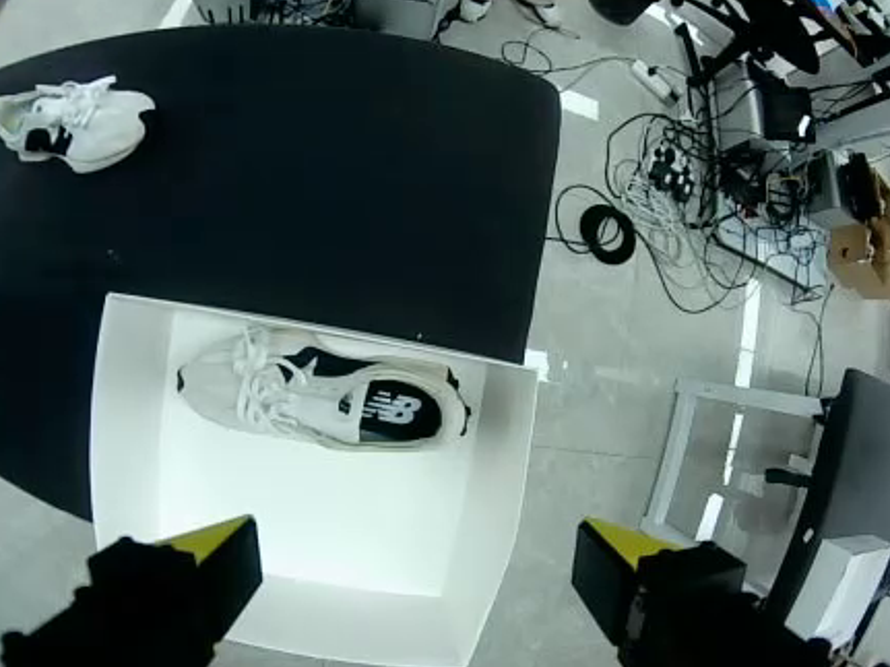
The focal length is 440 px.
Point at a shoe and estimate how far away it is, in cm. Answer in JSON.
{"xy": [267, 380], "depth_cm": 38.3}
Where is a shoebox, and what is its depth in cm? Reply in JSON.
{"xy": [387, 548], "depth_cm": 48.1}
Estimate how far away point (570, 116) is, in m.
1.224
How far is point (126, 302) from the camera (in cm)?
33.3
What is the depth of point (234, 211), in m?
0.443
